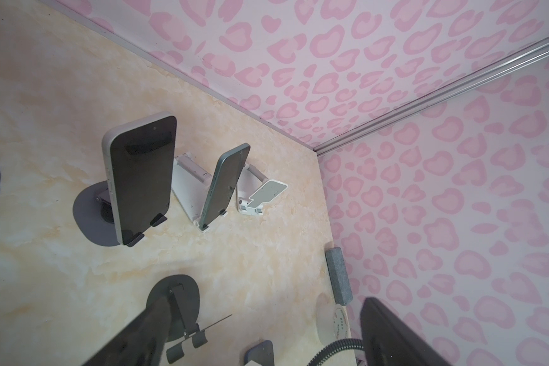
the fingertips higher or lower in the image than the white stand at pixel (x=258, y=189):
Lower
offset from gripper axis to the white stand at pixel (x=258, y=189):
Left 0.5 inches, then down 4.2 inches
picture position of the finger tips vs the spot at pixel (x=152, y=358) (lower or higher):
Higher
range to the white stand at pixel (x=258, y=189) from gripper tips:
13.2 inches
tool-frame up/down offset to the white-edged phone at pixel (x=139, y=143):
Up 1.5 inches
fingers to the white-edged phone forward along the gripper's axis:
4.5 inches
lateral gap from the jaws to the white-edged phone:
Left 4.2 inches
